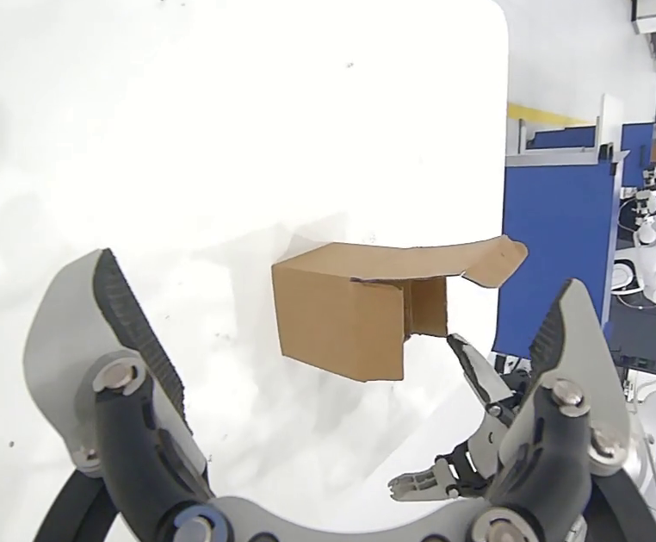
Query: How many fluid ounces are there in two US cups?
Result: 16 fluid ounces
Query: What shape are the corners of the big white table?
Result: The table corner that can be seen is rounded.
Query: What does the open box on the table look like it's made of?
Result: It seems to be made of cardboard.
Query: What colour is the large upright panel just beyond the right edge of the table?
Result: The panel is blue.
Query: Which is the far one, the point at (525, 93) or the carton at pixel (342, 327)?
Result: The point at (525, 93) is more distant.
